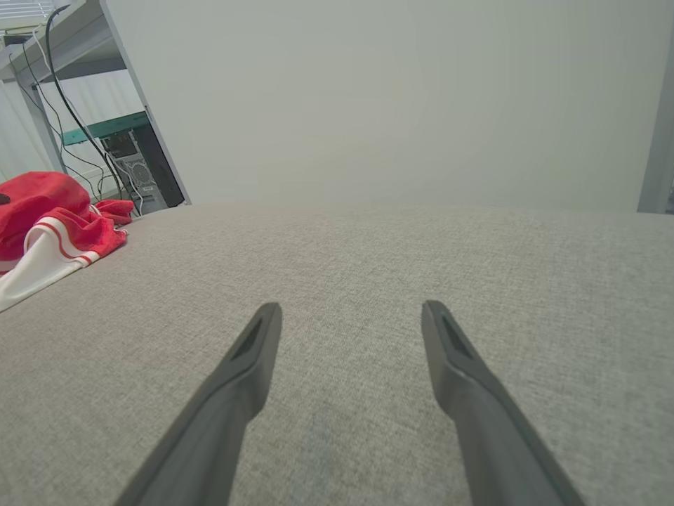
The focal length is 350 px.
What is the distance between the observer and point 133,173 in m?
1.56

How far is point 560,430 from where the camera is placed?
9.0cm

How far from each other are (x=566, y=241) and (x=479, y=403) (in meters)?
0.16

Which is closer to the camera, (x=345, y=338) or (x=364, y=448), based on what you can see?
(x=364, y=448)

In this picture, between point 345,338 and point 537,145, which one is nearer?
point 345,338

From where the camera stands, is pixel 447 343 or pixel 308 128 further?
pixel 308 128

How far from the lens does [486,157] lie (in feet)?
1.67

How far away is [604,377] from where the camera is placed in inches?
4.01

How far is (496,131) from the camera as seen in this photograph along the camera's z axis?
0.49m

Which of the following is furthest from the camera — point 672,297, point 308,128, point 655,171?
point 308,128

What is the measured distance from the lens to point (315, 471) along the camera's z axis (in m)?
0.10

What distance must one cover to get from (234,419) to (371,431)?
0.05 meters

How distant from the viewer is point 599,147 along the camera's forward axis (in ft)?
1.41

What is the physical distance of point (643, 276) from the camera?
14.4 centimetres

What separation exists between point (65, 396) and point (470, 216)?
25.9cm

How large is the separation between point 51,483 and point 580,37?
0.57 meters

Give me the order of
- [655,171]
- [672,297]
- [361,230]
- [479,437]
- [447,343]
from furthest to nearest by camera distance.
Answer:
1. [655,171]
2. [361,230]
3. [672,297]
4. [447,343]
5. [479,437]

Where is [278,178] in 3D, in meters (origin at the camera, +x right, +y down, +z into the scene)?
(-0.124, -0.154, 0.747)

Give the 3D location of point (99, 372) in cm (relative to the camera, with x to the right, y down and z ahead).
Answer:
(-11.4, 5.7, 16.3)

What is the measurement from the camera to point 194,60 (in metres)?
0.72

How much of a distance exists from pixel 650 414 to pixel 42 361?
0.27m

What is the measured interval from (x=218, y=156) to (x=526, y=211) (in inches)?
28.46

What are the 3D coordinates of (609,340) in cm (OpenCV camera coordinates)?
(9.5, 3.0, 11.4)
